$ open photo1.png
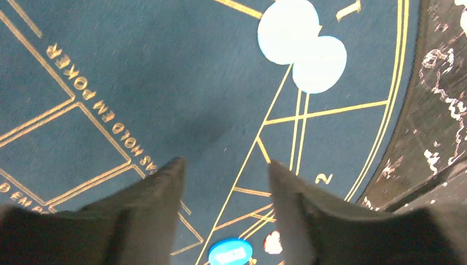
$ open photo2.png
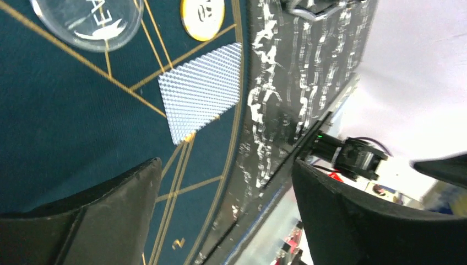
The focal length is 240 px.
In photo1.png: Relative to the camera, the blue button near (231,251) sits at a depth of 26.9 cm.
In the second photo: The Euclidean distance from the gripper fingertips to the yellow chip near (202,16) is 10.5 cm.
